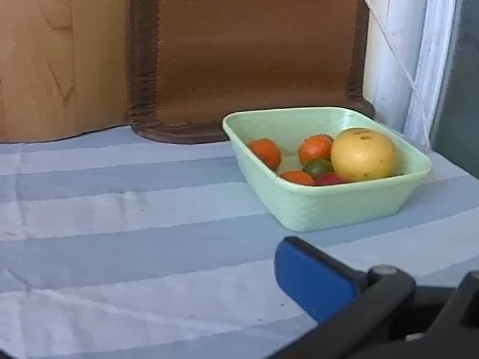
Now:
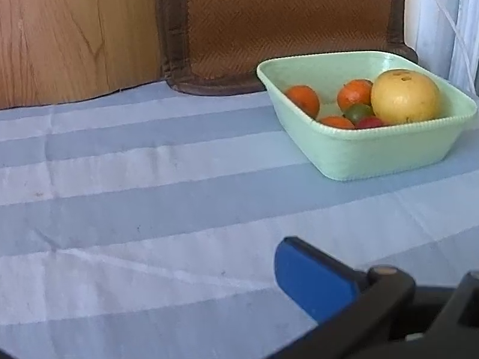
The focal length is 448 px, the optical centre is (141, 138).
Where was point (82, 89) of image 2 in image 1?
[50, 130]
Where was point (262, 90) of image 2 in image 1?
[225, 140]
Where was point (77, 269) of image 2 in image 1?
[51, 309]
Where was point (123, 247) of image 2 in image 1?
[95, 289]
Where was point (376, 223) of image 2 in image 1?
hidden
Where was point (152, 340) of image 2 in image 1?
out of view
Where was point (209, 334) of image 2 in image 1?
out of view
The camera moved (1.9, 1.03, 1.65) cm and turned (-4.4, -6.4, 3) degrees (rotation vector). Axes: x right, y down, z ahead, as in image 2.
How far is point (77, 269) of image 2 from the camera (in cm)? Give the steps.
Same point in image 1: (51, 309)
Lens distortion: too large to triangulate
Estimated depth ≈ 28.2 cm
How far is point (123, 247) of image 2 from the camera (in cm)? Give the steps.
Same point in image 1: (95, 289)
Lens distortion: too large to triangulate
Estimated depth ≈ 29.7 cm
